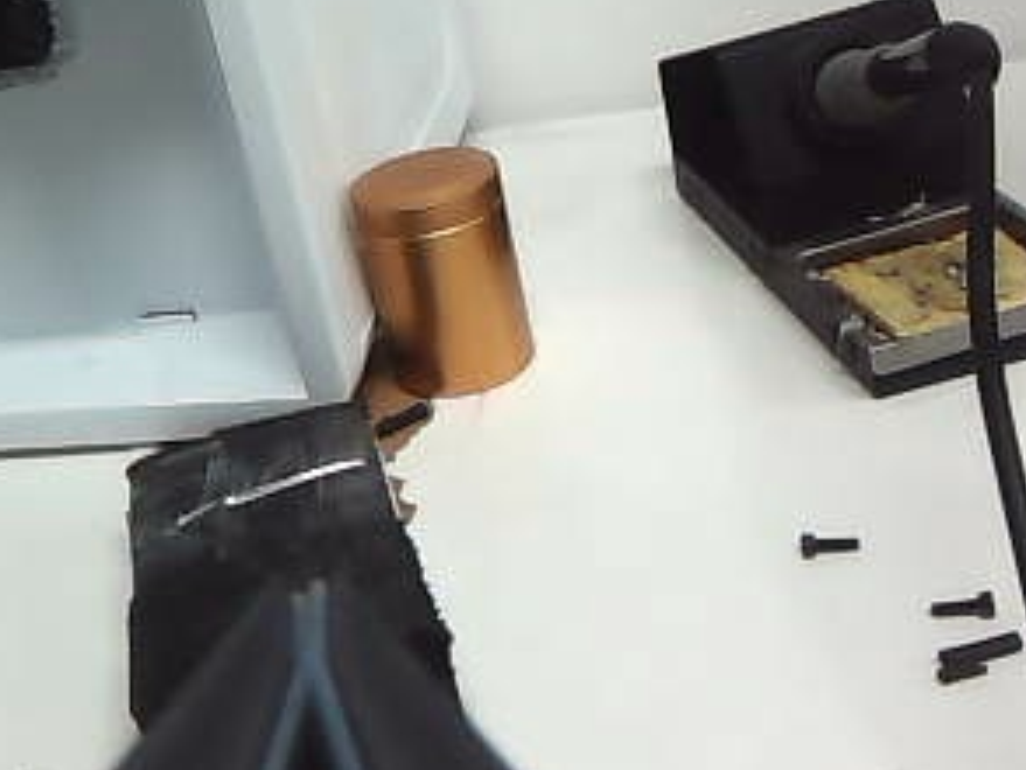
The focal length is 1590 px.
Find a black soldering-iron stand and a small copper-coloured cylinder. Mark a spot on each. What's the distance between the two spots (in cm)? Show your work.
Black soldering-iron stand: pixel (891, 218), depth ≈ 48.6 cm
Small copper-coloured cylinder: pixel (442, 271), depth ≈ 46.1 cm
Difference in the image plane ≈ 13.9 cm
Depth difference = 48.6 − 46.1 = 2.5 cm
Distance = √(difference in the image plane² + depth difference²) = √(13.9² + 2.5²) = 14.1 cm
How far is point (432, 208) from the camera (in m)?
0.454
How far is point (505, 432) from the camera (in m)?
0.455
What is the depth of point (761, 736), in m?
0.327
